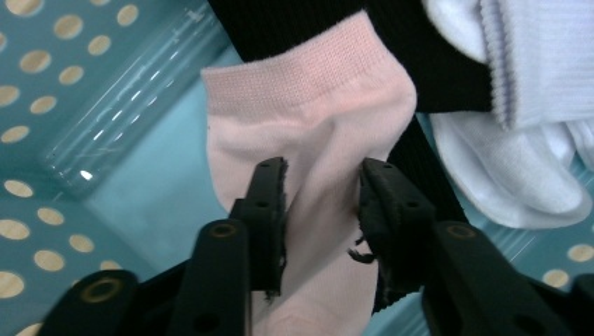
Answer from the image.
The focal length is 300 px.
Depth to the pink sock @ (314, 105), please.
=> 103 millimeters from the camera.
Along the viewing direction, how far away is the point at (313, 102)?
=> Estimated at 105 millimeters.
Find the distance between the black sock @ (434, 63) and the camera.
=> The depth is 111 millimeters.
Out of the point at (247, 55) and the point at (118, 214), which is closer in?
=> The point at (247, 55) is the nearer one.
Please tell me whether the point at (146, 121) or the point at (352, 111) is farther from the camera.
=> The point at (146, 121), it's more distant.
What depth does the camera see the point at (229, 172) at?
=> It's about 126 millimeters away.
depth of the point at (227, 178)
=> Depth: 127 millimeters.
